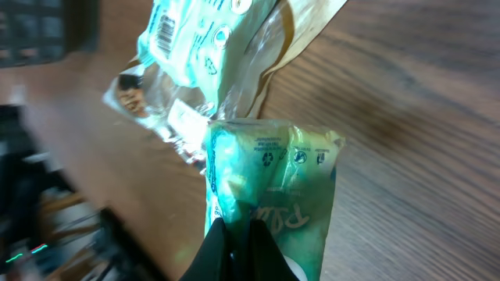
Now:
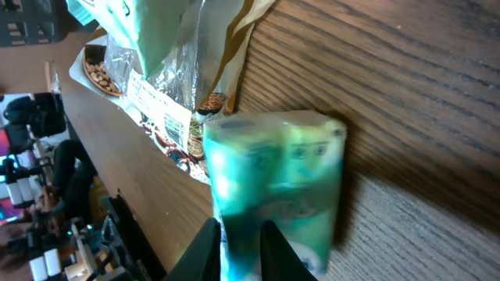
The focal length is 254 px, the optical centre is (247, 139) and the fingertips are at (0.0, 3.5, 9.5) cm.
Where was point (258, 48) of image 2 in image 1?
[276, 86]
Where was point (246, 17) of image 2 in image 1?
[273, 67]
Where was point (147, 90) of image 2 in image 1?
[190, 115]
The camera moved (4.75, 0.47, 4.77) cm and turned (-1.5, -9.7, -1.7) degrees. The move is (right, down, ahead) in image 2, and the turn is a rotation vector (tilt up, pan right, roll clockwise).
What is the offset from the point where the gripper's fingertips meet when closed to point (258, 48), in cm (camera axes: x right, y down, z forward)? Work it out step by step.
Match in image 1: (276, 86)
Lens distortion: small
Corrected for the turn = (276, 86) rotated by (1.5, 9.7, 1.7) degrees = (323, 79)
Disparity in x = 323 - 258 = 65 px
Pixels from centre = 323 - 247 = 76 px
Depth = (focal length × move right - pixels from centre × move ahead) / disparity = (254 × 4.75 - 76 × 4.77) / 65 = (1206.5 - 362.52) / 65 = 843.98 / 65 = 13.0 cm
Right of the camera = (x - centre x) × depth / focal length = (258 - 247) × 13.0 / 254 = 0.6 cm
Down from the camera = (y - centre y) × depth / focal length = (48 - 139) × 13.0 / 254 = -4.7 cm
Offset = (right, down, depth) - fingertips = (0.6, -4.7, 13.0) - (0.0, 3.5, 9.5) = (0.6, -8.2, 3.5) cm
Would closing now pinch that exact spot? no
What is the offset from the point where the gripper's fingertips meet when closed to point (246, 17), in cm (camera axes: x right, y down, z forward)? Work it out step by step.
Match in image 1: (273, 67)
Lens distortion: small
Corrected for the turn = (273, 67) rotated by (1.5, 9.7, 1.7) degrees = (320, 59)
Disparity in x = 320 - 246 = 74 px
Pixels from centre = 320 - 247 = 73 px
Depth = (focal length × move right - pixels from centre × move ahead) / disparity = (254 × 4.75 - 73 × 4.77) / 74 = (1206.5 - 348.21) / 74 = 858.29 / 74 = 11.6 cm
Right of the camera = (x - centre x) × depth / focal length = (246 - 247) × 11.6 / 254 = 0.0 cm
Down from the camera = (y - centre y) × depth / focal length = (17 - 139) × 11.6 / 254 = -5.6 cm
Offset = (right, down, depth) - fingertips = (0.0, -5.6, 11.6) - (0.0, 3.5, 9.5) = (0.0, -9.1, 2.1) cm
Would closing now pinch that exact spot? no
